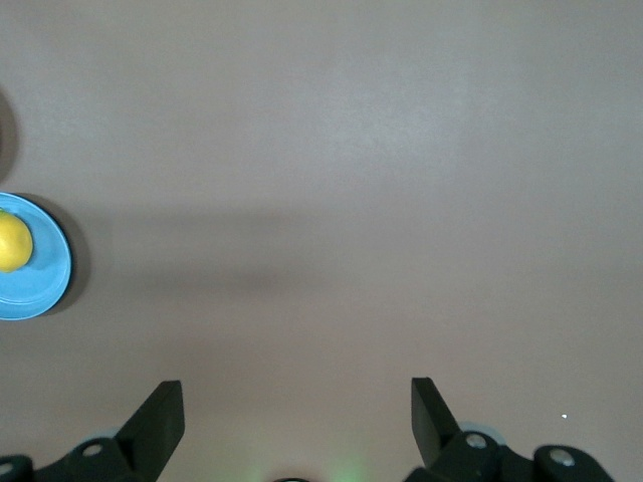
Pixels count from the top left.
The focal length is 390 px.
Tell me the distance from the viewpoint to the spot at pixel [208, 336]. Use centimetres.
62.8 centimetres
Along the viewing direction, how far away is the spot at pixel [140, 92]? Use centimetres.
55.3 centimetres
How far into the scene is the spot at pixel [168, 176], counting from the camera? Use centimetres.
57.6 centimetres
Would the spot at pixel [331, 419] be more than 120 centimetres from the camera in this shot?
no
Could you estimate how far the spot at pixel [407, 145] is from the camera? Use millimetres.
570 millimetres
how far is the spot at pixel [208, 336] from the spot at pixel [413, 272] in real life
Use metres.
0.344 metres
